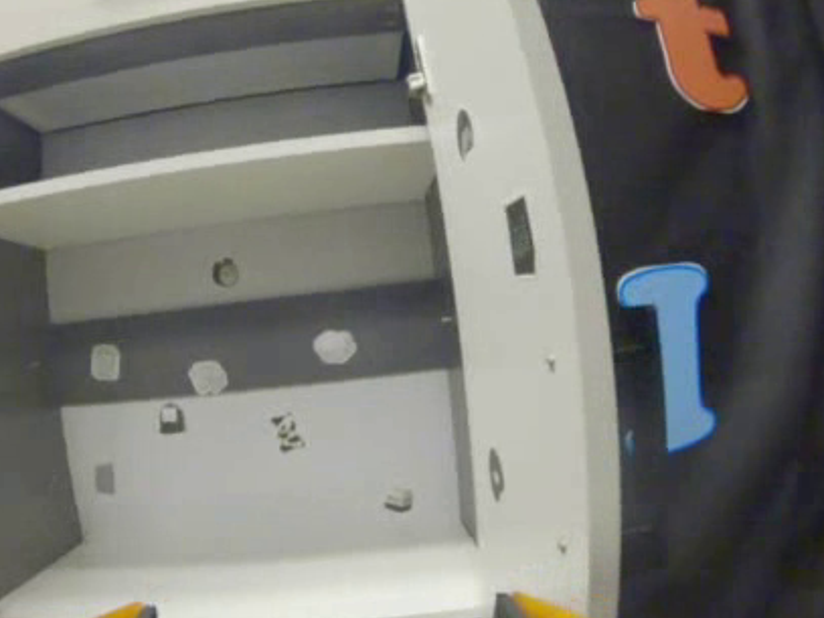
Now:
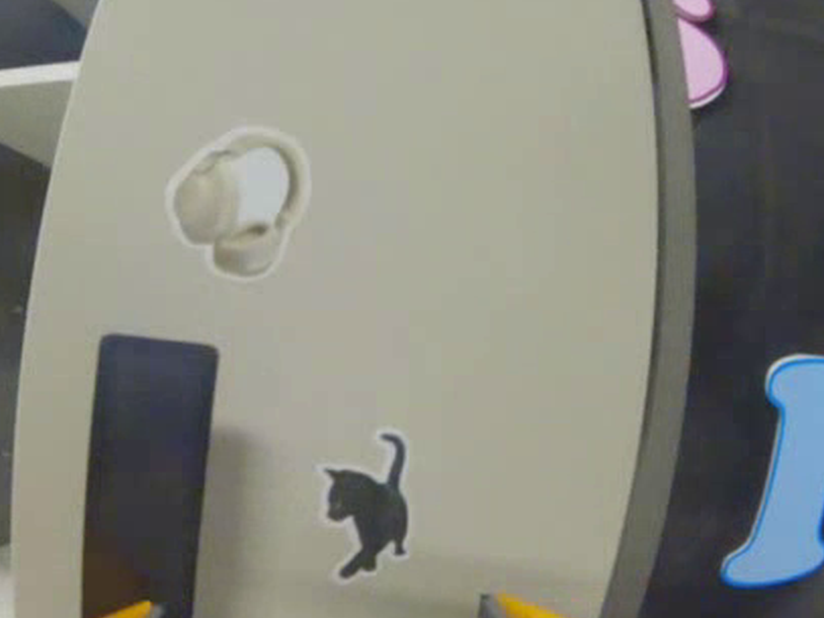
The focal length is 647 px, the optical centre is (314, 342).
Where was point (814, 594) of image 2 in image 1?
[718, 451]
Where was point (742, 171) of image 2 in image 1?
hidden
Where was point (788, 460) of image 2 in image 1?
[670, 351]
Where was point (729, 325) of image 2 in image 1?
hidden
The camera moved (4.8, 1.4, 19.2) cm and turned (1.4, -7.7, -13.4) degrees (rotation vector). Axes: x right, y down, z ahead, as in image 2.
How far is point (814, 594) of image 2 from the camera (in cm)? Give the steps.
Match in image 1: (718, 451)
Lens distortion: too large to triangulate
Depth by eye ≈ 58.2 cm
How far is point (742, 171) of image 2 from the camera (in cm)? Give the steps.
Match in image 1: hidden, so can't triangulate
Depth by eye ≈ 58.9 cm
